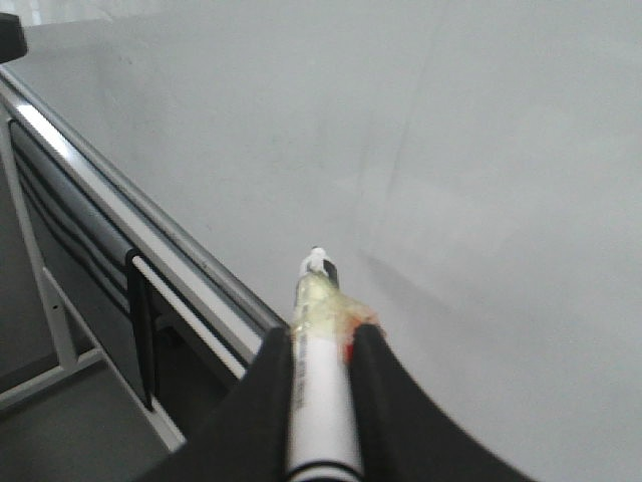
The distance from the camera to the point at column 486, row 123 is 18.4 cm.
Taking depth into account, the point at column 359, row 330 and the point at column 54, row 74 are 54.5 cm apart.
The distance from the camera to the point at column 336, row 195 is 25.8 cm.
